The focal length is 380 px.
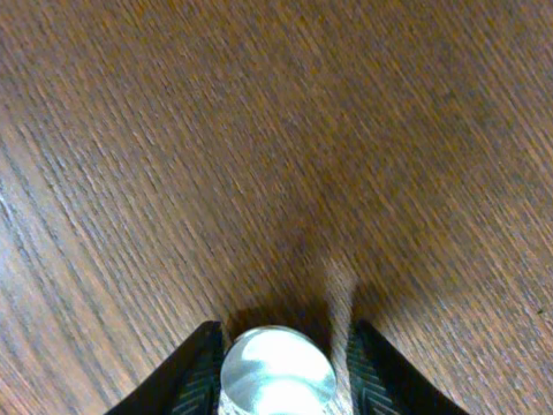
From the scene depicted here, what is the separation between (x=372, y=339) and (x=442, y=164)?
0.05 meters

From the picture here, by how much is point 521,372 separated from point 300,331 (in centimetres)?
6.0

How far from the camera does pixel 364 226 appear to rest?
98mm

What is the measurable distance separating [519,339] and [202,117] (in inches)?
4.03

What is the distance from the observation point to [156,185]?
10.1 cm

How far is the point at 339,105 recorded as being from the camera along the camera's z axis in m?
0.10

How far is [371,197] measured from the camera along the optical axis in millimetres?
97

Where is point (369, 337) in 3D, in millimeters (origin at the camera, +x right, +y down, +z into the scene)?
(20, 28, 80)

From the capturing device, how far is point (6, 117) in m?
0.10

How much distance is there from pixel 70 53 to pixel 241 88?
46 mm

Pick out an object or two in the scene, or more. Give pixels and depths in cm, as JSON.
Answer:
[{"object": "metal utensil", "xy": [277, 375], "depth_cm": 8.9}]

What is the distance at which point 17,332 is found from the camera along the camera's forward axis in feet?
0.36

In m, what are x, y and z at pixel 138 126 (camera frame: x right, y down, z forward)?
(-0.036, -0.021, 0.100)

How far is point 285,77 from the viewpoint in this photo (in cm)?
9.6

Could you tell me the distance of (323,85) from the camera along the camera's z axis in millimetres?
95
